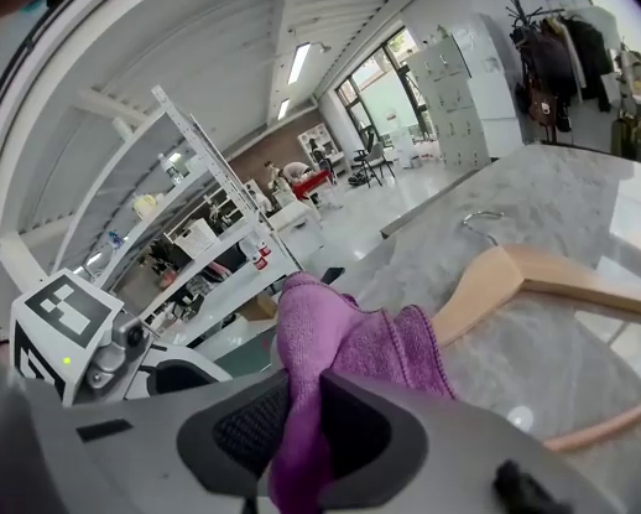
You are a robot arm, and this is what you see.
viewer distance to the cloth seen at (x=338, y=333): 0.10 metres
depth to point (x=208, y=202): 5.04 metres
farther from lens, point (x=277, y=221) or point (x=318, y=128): point (x=318, y=128)
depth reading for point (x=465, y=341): 0.10 metres
